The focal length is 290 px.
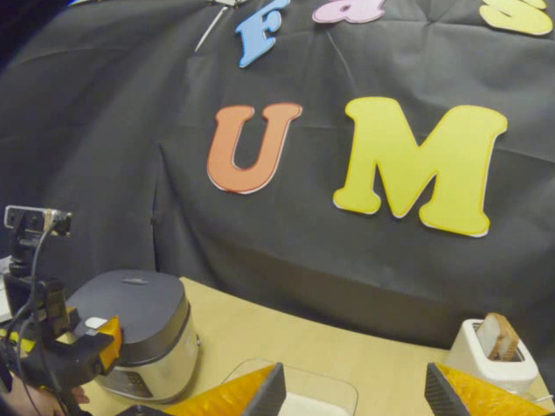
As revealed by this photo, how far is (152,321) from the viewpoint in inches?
15.70

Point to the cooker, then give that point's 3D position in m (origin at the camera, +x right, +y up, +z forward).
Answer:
[144,343], at (-0.213, -0.204, 0.349)

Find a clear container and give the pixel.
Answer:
(309, 413)

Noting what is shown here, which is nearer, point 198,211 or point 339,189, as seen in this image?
point 339,189

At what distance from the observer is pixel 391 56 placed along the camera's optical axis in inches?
23.02

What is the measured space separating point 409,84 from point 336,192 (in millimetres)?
343

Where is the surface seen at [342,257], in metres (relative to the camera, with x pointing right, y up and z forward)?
(0.152, -0.130, 0.656)

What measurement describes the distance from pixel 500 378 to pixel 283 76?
962mm

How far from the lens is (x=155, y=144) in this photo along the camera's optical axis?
1.091 m

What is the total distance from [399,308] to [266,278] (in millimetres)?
394

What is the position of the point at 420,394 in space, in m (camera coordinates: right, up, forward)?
(0.263, -0.409, 0.395)

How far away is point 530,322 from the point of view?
0.385m

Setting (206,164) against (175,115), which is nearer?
(206,164)

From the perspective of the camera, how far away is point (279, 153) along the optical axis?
780mm

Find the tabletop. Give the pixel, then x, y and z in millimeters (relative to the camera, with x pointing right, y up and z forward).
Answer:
(341, 361), at (128, -382, 541)

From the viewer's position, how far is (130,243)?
1083mm

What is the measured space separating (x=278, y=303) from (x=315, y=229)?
294mm

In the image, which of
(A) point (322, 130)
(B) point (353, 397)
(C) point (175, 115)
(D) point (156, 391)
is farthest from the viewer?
(C) point (175, 115)

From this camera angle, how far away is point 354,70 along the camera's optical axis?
2.124 ft

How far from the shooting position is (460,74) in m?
0.489
